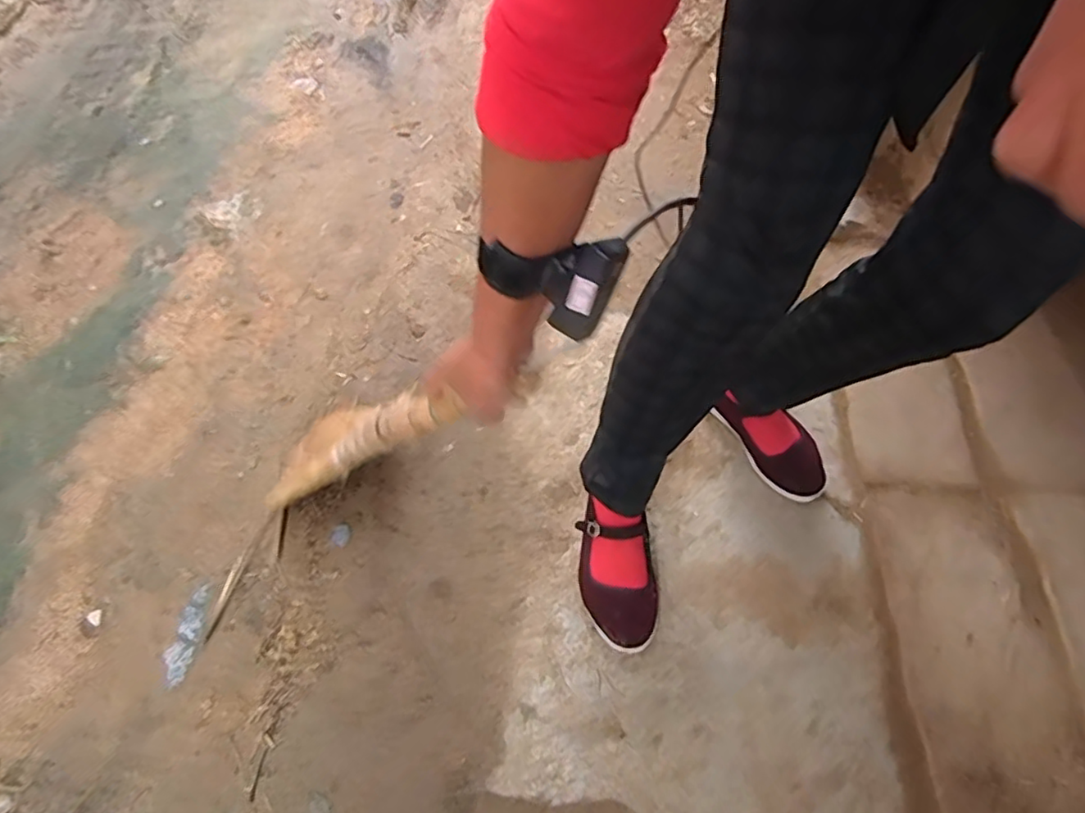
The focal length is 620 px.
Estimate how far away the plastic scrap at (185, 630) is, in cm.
79.8
